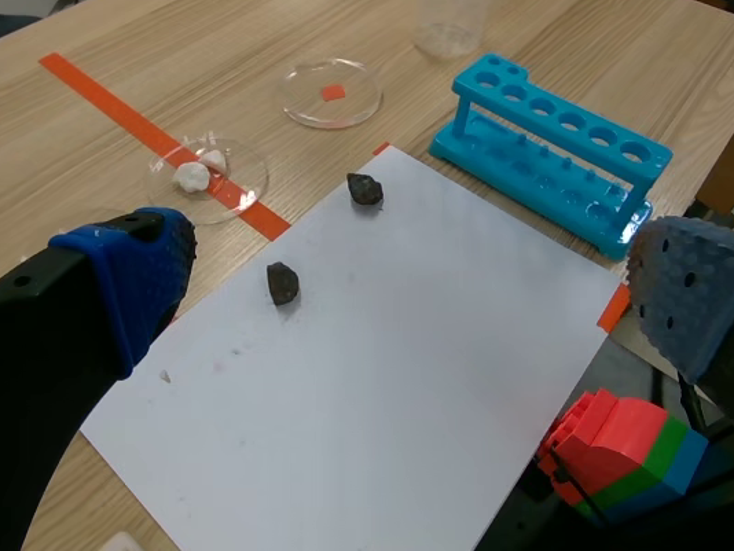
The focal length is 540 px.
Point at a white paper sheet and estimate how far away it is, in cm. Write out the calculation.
Location: (374, 345)
Endpoints: (211, 295), (512, 484)
Size in pixels = √((512 - 211)² + (484 - 295)²) = 355 px
Actual size ≈ 21.1 cm
Depth = focal length × actual size / size in pixels = 540 × 21.1 / 355 = 32.1 cm
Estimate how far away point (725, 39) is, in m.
0.557
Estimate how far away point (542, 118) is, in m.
0.357
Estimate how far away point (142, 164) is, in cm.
42.8
